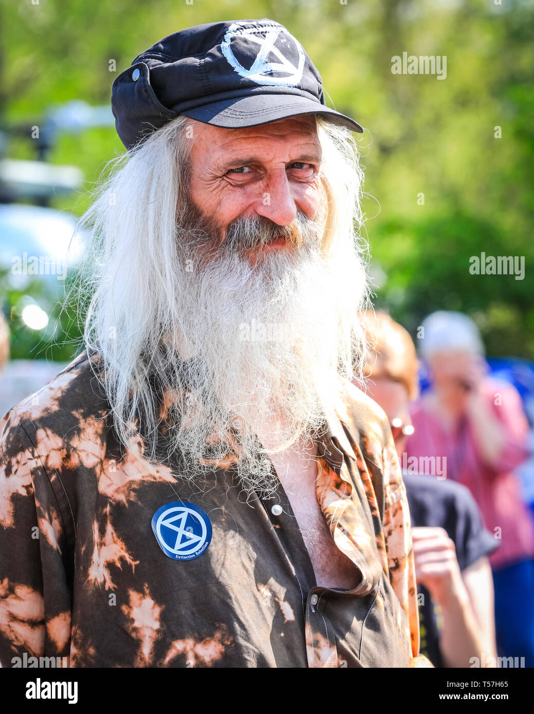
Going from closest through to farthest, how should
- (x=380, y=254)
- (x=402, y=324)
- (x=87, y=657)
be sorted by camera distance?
(x=87, y=657)
(x=402, y=324)
(x=380, y=254)

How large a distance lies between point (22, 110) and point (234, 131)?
32.7 feet

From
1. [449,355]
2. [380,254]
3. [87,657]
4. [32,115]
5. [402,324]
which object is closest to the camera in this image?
[87,657]

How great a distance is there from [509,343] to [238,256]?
8.27m

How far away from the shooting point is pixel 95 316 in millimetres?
1957

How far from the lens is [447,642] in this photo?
8.71 feet

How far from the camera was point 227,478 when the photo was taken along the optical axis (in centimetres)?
168

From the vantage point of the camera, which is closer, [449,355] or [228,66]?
[228,66]

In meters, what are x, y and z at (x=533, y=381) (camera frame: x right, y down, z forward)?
(1.97, 0.18, 5.15)

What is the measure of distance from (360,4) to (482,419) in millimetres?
10188

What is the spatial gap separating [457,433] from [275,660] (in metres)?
3.08

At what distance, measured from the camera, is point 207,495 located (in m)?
1.63

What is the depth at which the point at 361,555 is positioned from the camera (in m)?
1.71

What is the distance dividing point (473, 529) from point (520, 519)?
113cm

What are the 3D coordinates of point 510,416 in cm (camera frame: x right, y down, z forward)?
(159, 39, 454)

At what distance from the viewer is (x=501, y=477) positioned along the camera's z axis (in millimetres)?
4184

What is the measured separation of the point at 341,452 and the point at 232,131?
34.6 inches

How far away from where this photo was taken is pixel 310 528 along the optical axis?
68.8 inches

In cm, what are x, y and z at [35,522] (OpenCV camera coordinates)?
(-51, 37, 155)

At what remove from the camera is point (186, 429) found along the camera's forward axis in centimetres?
170

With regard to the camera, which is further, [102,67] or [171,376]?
[102,67]

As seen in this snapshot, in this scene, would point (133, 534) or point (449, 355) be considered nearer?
point (133, 534)

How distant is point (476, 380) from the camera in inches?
180
